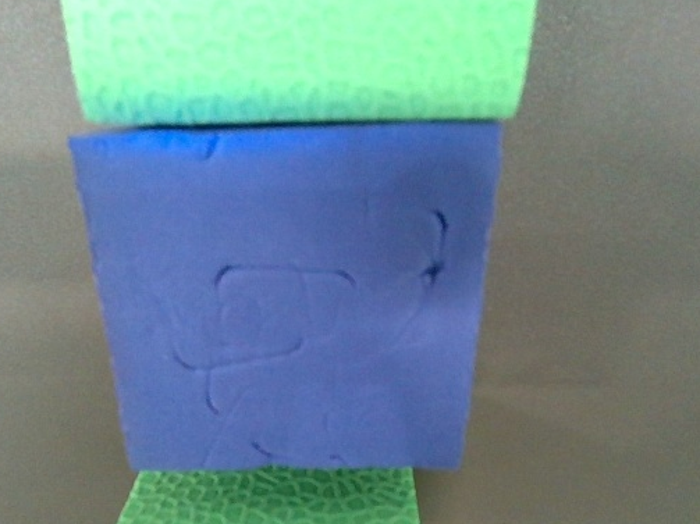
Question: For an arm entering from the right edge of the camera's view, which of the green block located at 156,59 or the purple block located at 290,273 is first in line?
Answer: the purple block

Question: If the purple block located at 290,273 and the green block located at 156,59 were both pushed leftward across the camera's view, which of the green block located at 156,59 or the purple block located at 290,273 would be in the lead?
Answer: the green block

